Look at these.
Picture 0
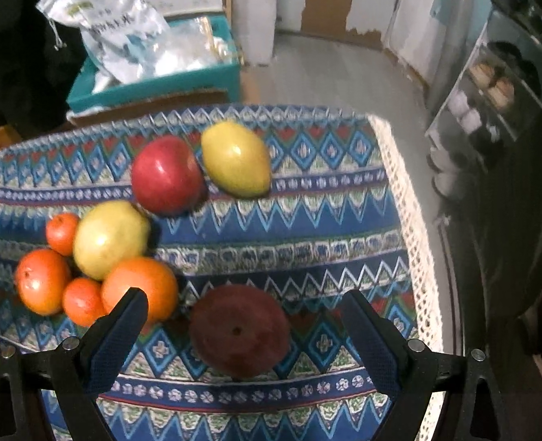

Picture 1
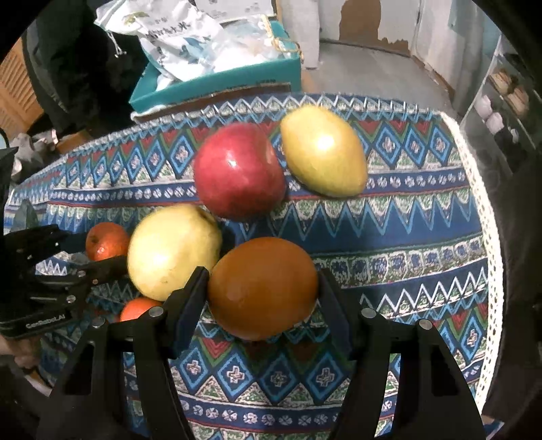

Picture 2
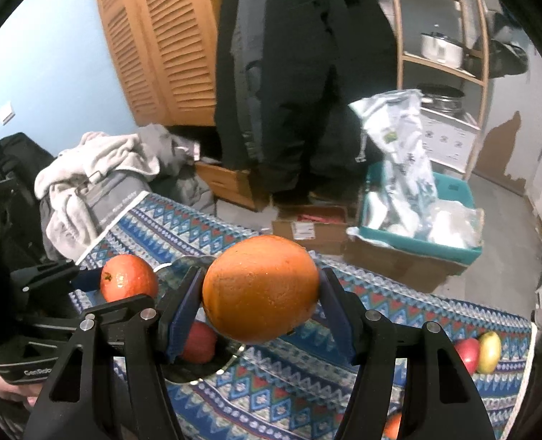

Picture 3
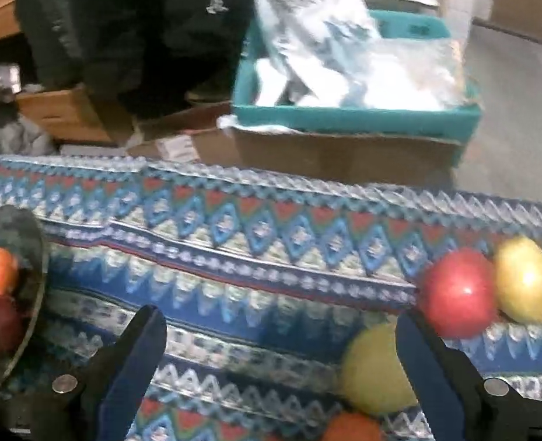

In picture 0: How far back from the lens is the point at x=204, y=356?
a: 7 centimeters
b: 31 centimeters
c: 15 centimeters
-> c: 15 centimeters
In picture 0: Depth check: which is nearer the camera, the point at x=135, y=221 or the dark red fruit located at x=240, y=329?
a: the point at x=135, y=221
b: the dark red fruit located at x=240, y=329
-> b: the dark red fruit located at x=240, y=329
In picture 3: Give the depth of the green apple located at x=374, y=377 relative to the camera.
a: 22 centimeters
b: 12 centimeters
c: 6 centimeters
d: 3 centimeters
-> a: 22 centimeters
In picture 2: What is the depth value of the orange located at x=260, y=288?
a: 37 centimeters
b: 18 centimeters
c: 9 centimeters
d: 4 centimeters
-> c: 9 centimeters
